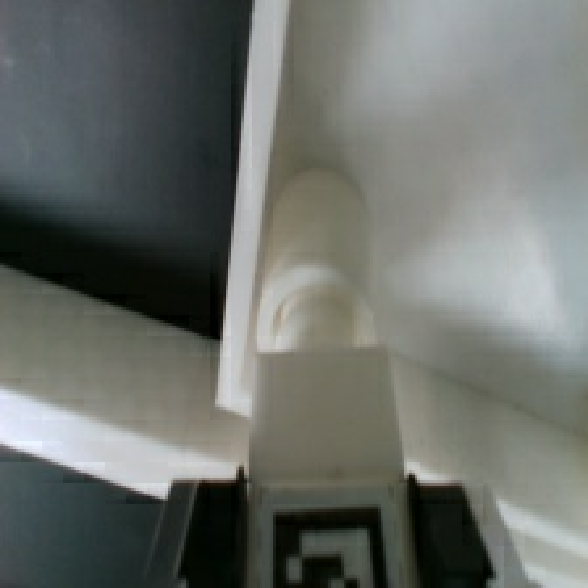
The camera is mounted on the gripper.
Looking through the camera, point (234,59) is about 0.12 m away.
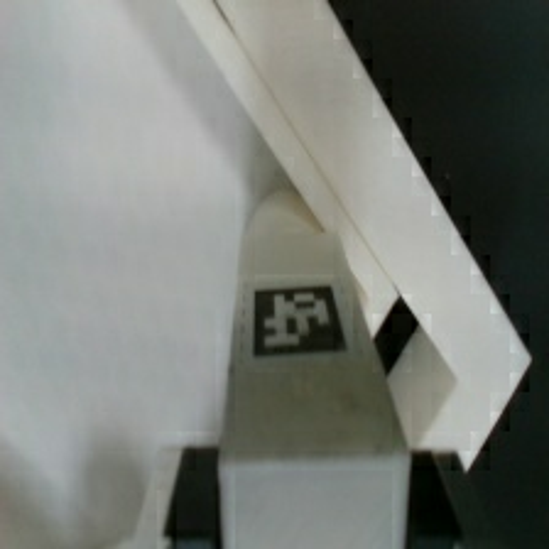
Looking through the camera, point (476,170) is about 0.15 m away.
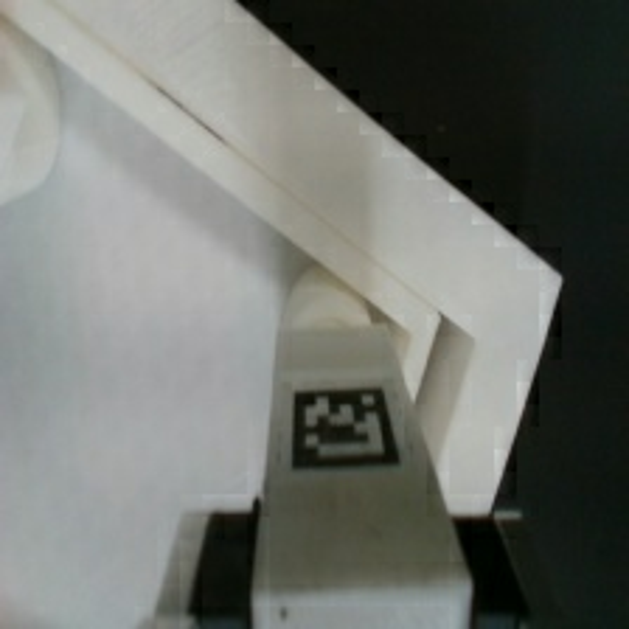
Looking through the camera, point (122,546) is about 0.17 m away.
